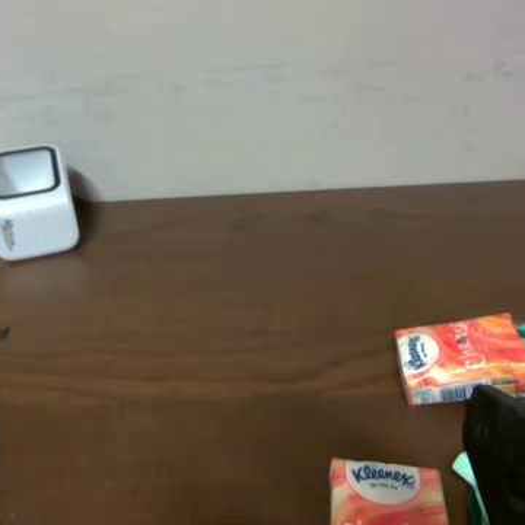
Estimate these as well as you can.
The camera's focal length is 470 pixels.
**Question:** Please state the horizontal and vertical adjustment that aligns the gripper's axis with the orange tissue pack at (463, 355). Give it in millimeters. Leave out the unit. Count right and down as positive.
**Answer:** 151, 103

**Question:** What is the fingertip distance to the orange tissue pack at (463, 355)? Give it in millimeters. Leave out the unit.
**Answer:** 249

